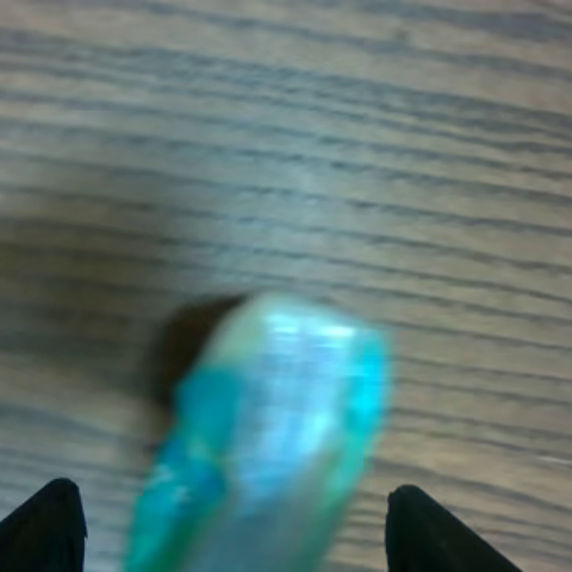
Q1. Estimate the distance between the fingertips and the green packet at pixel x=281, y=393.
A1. 37 millimeters.

